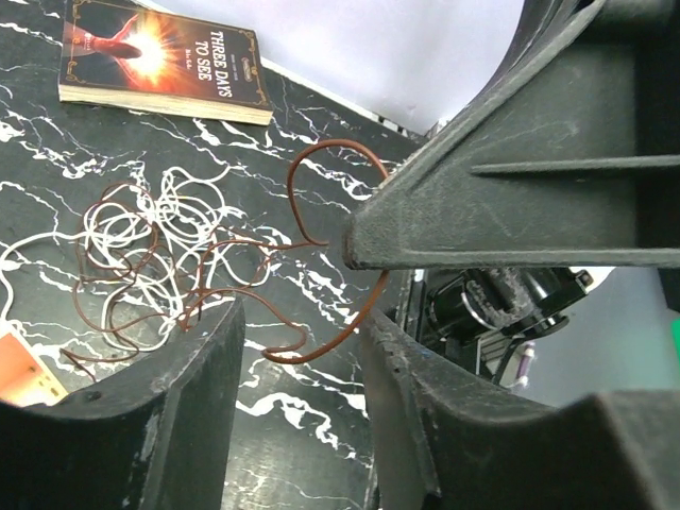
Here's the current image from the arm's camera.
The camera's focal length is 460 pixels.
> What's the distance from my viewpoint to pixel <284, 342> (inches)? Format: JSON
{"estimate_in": 16.0}
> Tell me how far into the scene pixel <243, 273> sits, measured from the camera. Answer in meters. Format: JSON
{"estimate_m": 0.419}
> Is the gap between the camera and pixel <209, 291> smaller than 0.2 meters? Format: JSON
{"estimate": false}
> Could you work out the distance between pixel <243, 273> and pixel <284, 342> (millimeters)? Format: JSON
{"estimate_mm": 73}
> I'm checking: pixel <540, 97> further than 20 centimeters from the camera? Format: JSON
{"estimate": false}
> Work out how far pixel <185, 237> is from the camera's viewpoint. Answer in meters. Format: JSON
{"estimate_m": 0.411}
